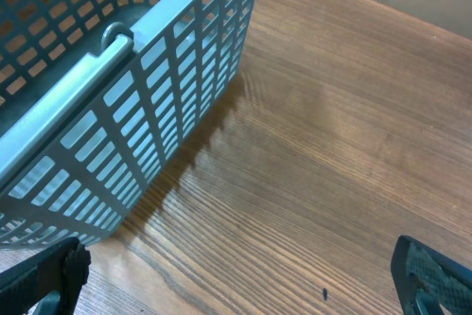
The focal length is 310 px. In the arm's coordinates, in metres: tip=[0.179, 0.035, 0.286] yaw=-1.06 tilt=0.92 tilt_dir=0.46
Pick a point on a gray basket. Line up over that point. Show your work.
Gray basket: at (65, 121)
Where the gripper would land: (222, 287)
Error right in the image ≈ -0.081 m
Error up in the image ≈ 0.062 m
Image right, in the arm's axes = (cos(yaw), sin(yaw)) = (cos(-1.06), sin(-1.06)) = (0.489, -0.872)
Image up, in the arm's axes = (-sin(yaw), cos(yaw)) = (0.872, 0.489)
Move = error right * image right + error up * image up = -0.081 * (0.489, -0.872) + 0.062 * (0.872, 0.489) = (0.014, 0.101) m
New position = tip + move = (0.179, 0.035) + (0.014, 0.101) = (0.193, 0.136) m
Length of the move = sqrt(0.014^2 + 0.101^2) = 0.102 m
Lined up already (within 0.02 m)? 0.102 >= 0.02, so no
